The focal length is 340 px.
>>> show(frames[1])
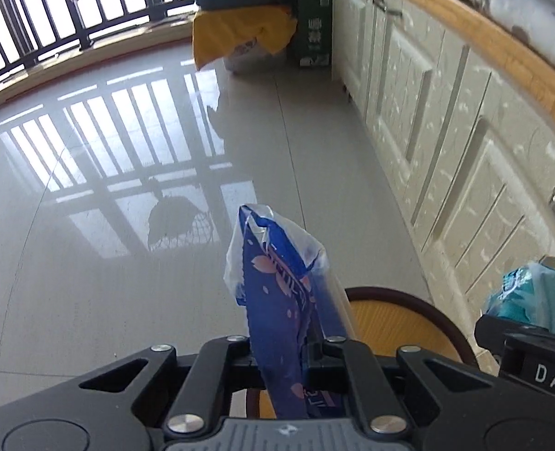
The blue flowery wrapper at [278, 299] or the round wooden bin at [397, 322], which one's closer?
Closer: the blue flowery wrapper
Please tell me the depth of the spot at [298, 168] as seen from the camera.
Somewhere near 86.6 centimeters.
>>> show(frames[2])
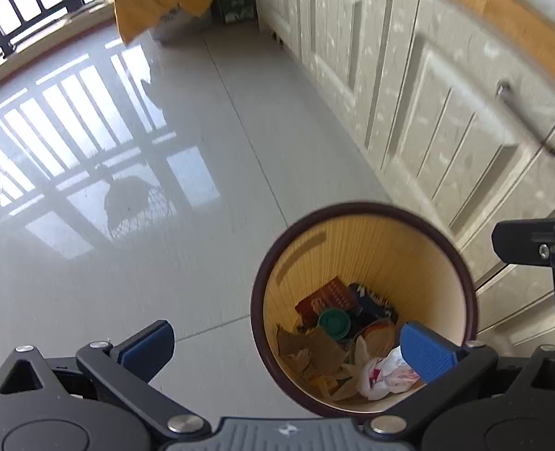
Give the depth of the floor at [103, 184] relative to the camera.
The camera is 79.5 centimeters from the floor at [103, 184].
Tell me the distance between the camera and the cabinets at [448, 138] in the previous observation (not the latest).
The cabinets at [448, 138] in the previous observation (not the latest) sits about 44.7 centimeters away.
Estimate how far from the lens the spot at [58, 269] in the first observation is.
The spot at [58, 269] in the first observation sits about 73.9 centimeters away.
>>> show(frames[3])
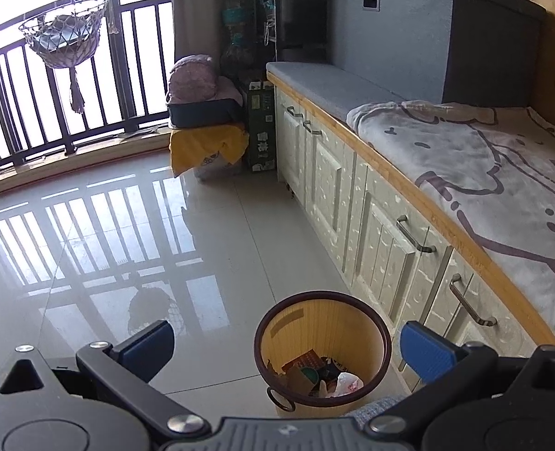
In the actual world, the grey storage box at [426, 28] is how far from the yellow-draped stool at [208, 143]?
About 100.3 centimeters.
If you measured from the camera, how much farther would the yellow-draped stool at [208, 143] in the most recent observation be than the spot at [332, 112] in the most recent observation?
It's 65.3 centimeters deeper.
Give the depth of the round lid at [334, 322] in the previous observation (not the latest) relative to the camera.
Close to 50.5 centimeters.
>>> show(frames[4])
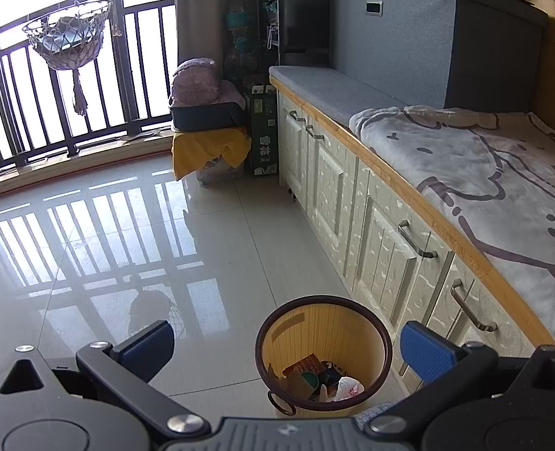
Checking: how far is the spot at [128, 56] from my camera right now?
Roughly 166.7 centimeters.
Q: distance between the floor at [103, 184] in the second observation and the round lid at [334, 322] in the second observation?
Approximately 65.8 centimeters.
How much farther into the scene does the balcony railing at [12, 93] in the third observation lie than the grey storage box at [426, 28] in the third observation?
Close to 84.1 centimeters.
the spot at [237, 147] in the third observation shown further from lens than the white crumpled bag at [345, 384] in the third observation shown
Yep
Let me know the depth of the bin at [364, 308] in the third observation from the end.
52.4 centimeters.
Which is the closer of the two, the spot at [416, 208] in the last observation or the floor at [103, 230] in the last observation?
The closer one is the spot at [416, 208] in the last observation.
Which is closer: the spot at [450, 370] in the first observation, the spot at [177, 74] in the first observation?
The spot at [450, 370] in the first observation is closest.
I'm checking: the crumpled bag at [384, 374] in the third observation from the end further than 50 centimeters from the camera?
Nope
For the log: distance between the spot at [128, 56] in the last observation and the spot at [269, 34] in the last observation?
Best guess: 90.4 centimeters.
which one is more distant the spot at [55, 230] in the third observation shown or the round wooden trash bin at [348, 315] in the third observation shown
Looks like the spot at [55, 230] in the third observation shown.
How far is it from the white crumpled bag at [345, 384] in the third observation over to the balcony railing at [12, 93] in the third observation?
I'd say 226.3 centimeters.
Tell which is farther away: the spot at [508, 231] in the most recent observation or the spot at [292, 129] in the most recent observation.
The more distant is the spot at [292, 129] in the most recent observation.
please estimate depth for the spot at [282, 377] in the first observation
10.1 centimeters.
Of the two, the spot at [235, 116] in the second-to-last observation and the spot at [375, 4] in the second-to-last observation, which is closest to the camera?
The spot at [375, 4] in the second-to-last observation is nearer the lens.
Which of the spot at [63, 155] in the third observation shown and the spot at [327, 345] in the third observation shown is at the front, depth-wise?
That's the spot at [327, 345] in the third observation shown.
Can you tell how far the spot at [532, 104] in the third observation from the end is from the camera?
Depth: 24.4 centimeters.
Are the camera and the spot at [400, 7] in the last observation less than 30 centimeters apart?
Nope
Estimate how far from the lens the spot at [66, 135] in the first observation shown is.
Maybe 112.0 centimeters.
